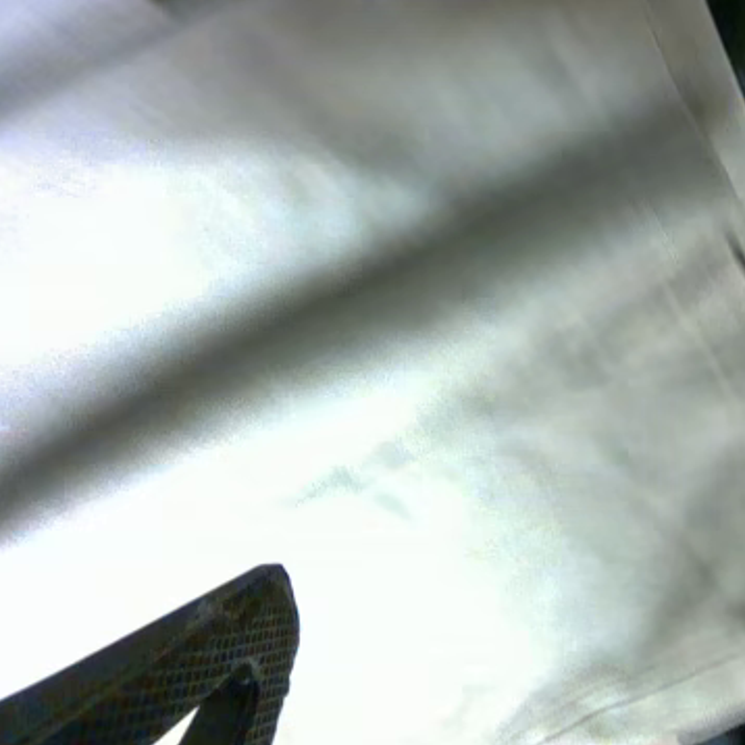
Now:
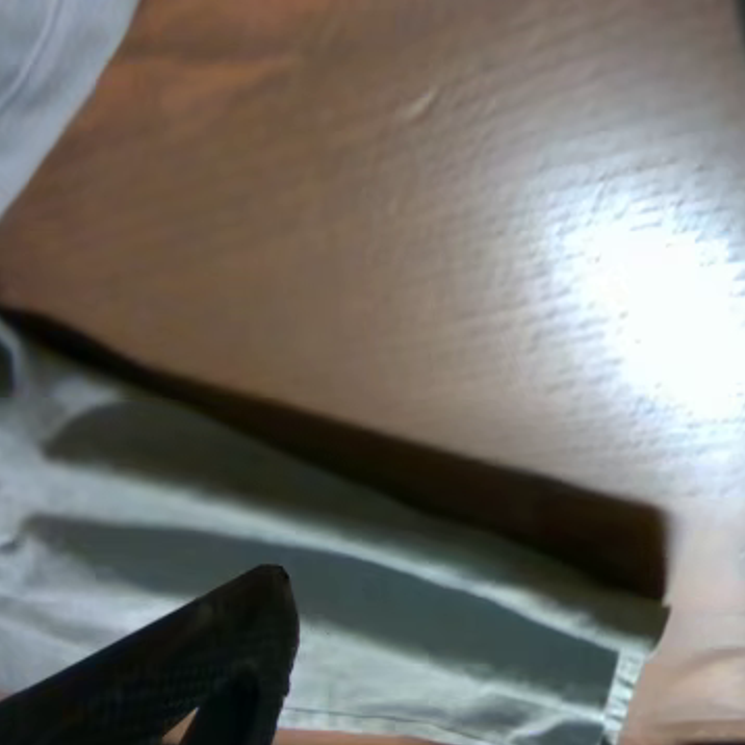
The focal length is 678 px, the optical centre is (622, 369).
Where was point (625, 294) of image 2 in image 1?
[455, 635]
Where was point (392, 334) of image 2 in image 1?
hidden
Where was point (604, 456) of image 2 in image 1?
out of view
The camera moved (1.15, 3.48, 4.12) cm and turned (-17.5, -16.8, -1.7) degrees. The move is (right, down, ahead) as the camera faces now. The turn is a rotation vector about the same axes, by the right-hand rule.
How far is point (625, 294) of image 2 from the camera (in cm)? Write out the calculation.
In image 1: (455, 635)
Lens distortion: small
Without the rotation = (455, 635) rotated by (17.5, 16.8, 1.7) degrees = (659, 409)
Shift in y = 409 - 294 = 115 px
Pixels from centre = 409 - 369 = 40 px
Depth = (focal length * move down - pixels from centre * move ahead) / shift = (678 * 3.48 - 40 * 4.12) / 115 = (2359.44 - 164.8) / 115 = 2194.64 / 115 = 19.1 cm
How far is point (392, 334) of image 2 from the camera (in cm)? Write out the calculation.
In image 1: hidden, so can't triangulate
Depth by eye ≈ 20.8 cm
